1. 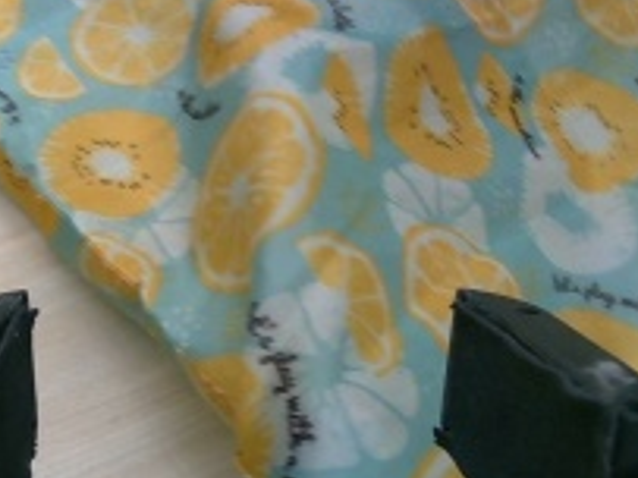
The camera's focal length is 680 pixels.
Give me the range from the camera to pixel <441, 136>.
About 228 mm.
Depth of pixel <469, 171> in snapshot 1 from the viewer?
About 229 mm.
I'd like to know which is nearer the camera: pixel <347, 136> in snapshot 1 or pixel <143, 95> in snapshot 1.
Pixel <347, 136> in snapshot 1.
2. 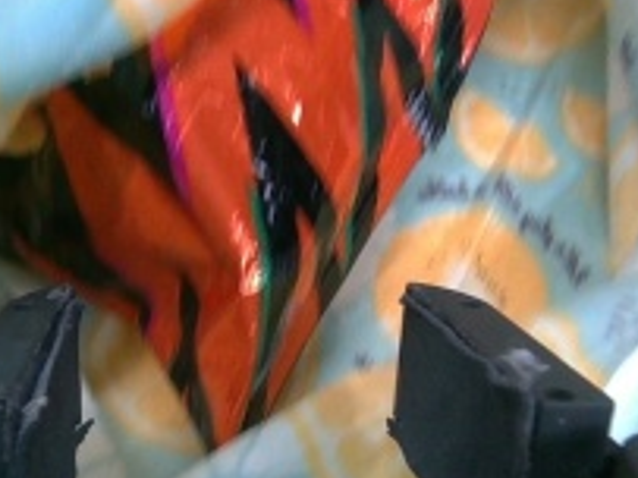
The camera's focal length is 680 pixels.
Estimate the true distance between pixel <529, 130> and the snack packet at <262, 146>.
About 110 mm.
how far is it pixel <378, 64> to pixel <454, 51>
About 25 mm.
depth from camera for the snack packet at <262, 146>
About 125 mm.
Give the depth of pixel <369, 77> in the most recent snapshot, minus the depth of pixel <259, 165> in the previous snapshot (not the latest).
-46 mm.
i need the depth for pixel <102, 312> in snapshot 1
About 207 mm.
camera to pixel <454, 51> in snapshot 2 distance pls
About 158 mm.
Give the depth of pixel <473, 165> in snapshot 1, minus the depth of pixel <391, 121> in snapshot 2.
88 mm.
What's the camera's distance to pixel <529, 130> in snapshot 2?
About 210 mm.
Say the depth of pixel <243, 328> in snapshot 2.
About 128 mm.
